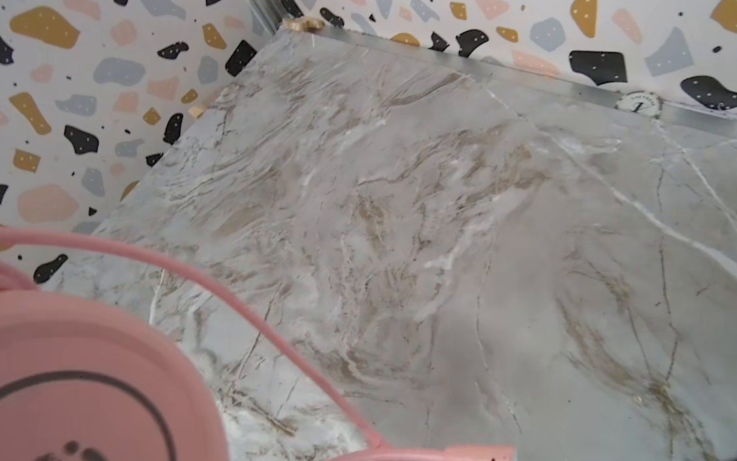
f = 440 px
The depth of the spot at pixel x=558, y=223 is 0.342m.
The range from the camera to the spot at pixel x=182, y=114 is 0.727m.
Given the spot at pixel x=726, y=71 and the spot at pixel x=288, y=139, the farther one from the lens is the spot at pixel x=288, y=139.
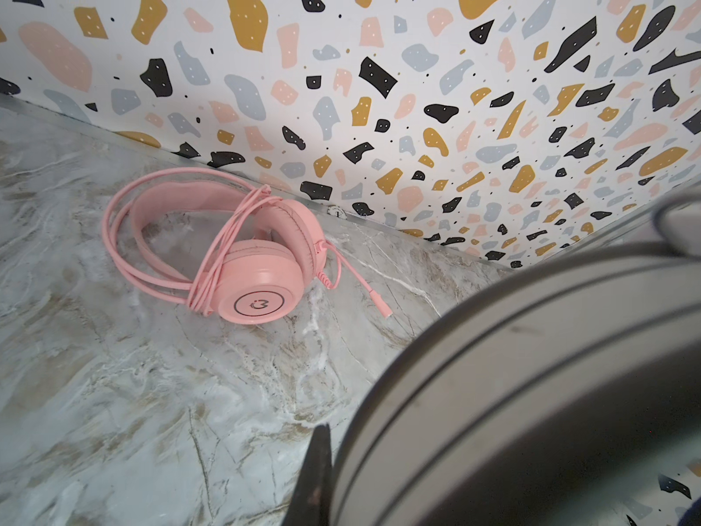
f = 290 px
The depth of the pink headphones located at x=256, y=268 is 0.282m.
The range from the camera to the spot at pixel x=143, y=394 is 0.263m.
Given the spot at pixel x=130, y=75 and the spot at pixel x=81, y=342, the farther one from the lens is the spot at pixel x=130, y=75.
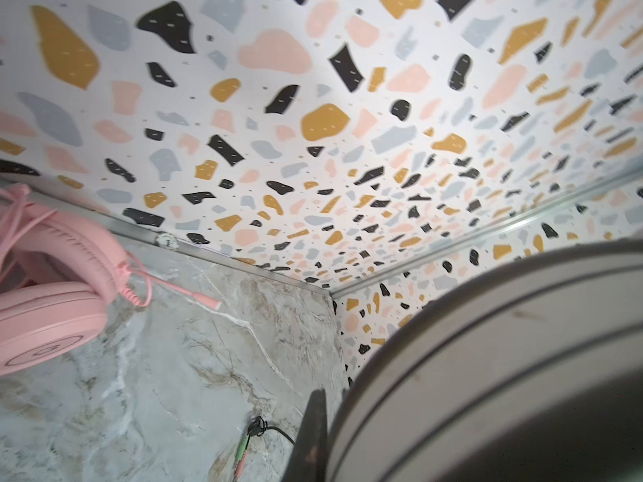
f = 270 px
The depth of the spot at pixel x=453, y=17 is 0.293m.
The range from the camera to the pink headphones located at x=40, y=325 is 0.238m.
Given the spot at pixel x=48, y=152 and the spot at pixel x=395, y=22, the farther one from the lens is the spot at pixel x=48, y=152.
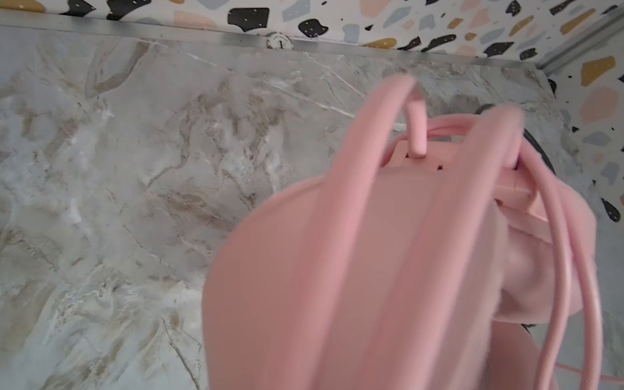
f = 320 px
The depth of the spot at pixel x=131, y=271 is 0.265m.
The range from the camera to the spot at pixel x=245, y=20 is 0.430m.
Given the spot at pixel x=80, y=17 and the spot at pixel x=190, y=294, the farther one from the lens is the spot at pixel x=80, y=17.
